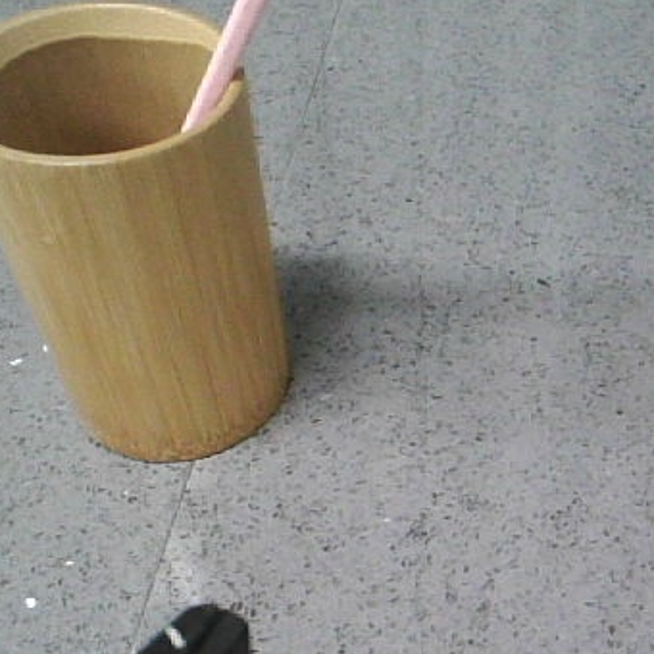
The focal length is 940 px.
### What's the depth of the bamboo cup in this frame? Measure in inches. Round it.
10 inches

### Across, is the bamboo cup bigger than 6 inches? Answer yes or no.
no

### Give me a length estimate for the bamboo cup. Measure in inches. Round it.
6 inches

